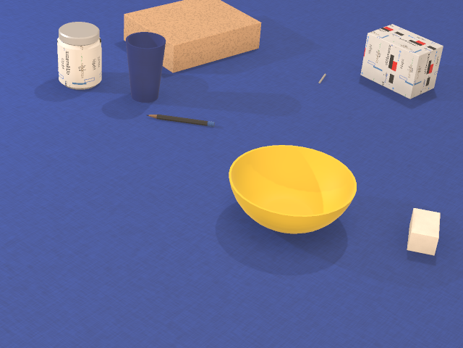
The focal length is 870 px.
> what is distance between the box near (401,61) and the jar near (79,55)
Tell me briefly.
Best guess: 56 centimetres.
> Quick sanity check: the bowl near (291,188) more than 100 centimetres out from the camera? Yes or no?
yes
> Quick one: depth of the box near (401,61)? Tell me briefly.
152 centimetres.
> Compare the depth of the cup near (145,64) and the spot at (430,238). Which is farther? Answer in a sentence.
That's the cup near (145,64).
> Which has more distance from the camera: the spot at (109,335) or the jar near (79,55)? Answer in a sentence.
The more distant is the jar near (79,55).
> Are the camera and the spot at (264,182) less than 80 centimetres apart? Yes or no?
no
